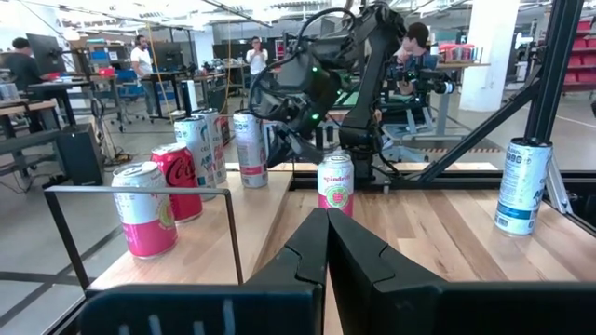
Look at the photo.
1. What's the biggest dimension of the tall white can?
151mm.
2. Find the depth of the tall white can.
475mm.
